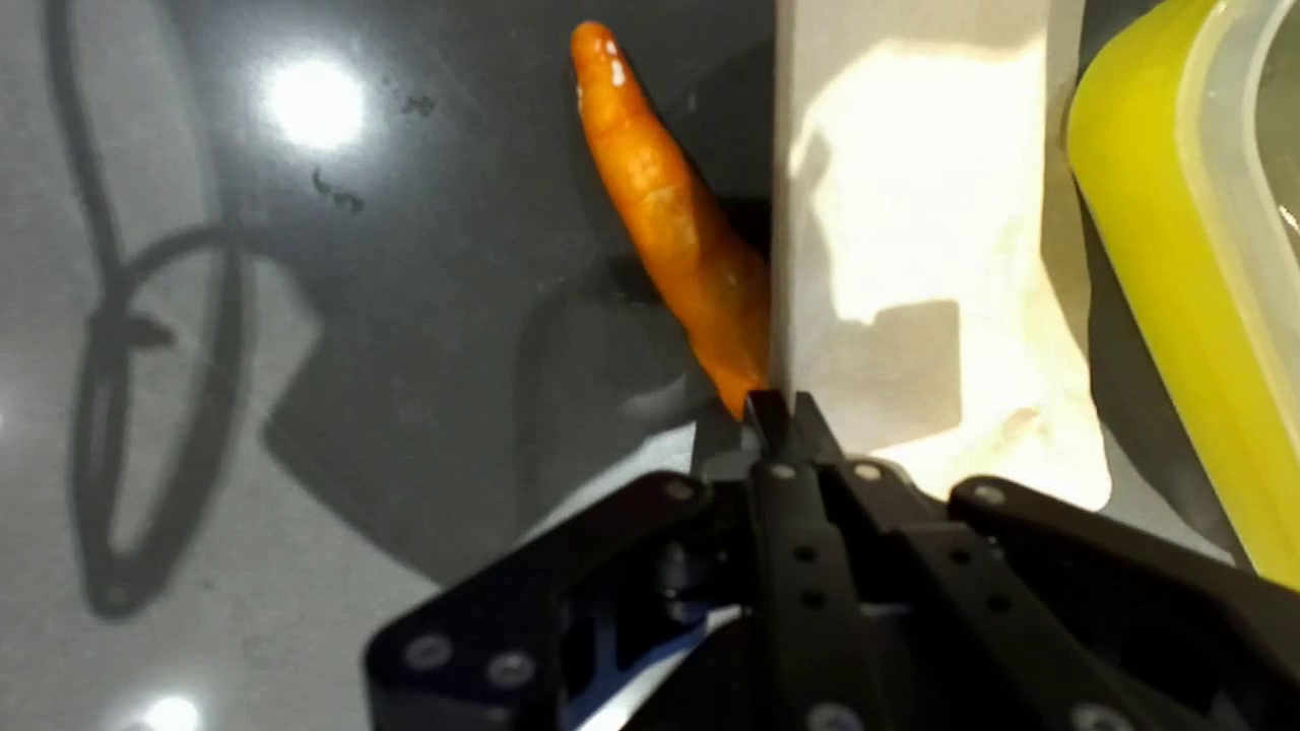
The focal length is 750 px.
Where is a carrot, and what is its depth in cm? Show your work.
Pixel: (706, 270)
Endpoints: (630, 238), (710, 193)
Apparent size = sqrt((710 - 630)^2 + (238 - 193)^2) = 92 px
Real size: about 2.4 cm
Depth = focal length * real size / apparent size = 750 * 2.4 / 92 = 19.6 cm
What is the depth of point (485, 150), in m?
0.204
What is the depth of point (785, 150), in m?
0.172
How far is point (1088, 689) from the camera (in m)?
0.073
